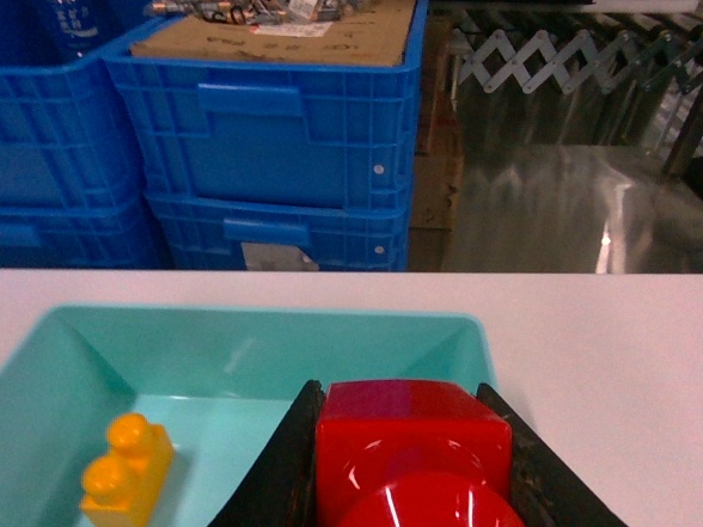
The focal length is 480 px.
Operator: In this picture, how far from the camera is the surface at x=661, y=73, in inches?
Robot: 52.3 inches.
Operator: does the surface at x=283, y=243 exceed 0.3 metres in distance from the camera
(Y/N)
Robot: Y.
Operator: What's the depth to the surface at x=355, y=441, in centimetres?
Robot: 7.3 centimetres.
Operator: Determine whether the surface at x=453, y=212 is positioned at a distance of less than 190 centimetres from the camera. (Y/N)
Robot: Y.
